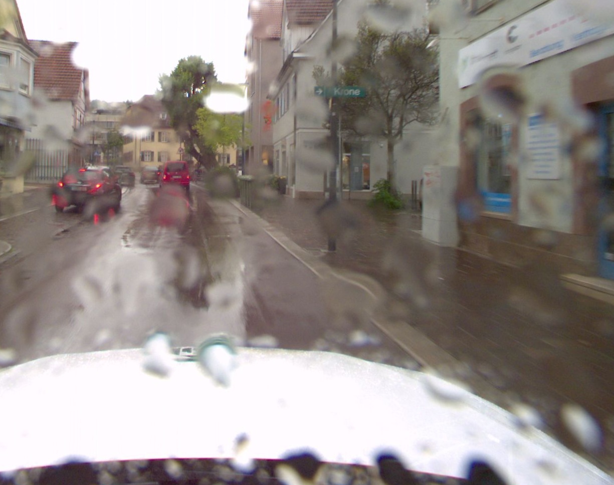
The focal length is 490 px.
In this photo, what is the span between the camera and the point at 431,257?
856cm

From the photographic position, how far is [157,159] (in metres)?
71.7

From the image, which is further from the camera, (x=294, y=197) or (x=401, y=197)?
(x=294, y=197)

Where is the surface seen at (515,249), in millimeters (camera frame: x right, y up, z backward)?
(2903, -25, -8294)

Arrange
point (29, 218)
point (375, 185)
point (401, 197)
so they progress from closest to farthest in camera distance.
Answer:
1. point (29, 218)
2. point (401, 197)
3. point (375, 185)

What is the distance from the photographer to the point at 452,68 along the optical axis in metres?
9.85

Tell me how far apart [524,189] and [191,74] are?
107 ft

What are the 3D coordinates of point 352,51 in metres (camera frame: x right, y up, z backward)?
(1.50, 6.63, -17.26)

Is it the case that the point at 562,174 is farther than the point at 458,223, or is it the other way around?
the point at 458,223

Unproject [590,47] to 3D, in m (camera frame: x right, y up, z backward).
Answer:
(3.24, 2.33, -6.49)

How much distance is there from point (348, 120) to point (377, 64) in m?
2.60

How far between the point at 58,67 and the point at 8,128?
15.3m

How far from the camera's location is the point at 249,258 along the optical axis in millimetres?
8023

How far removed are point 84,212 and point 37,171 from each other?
18.9 metres

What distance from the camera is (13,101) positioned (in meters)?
16.8

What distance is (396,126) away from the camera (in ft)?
61.1

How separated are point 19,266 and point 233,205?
38.4ft

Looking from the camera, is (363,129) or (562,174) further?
(363,129)

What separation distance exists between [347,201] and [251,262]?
11784mm

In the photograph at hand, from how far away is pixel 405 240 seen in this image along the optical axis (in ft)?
33.4

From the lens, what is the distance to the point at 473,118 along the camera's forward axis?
9.50 meters

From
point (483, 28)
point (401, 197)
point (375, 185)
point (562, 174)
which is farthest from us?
point (375, 185)

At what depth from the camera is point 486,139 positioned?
31.6 feet
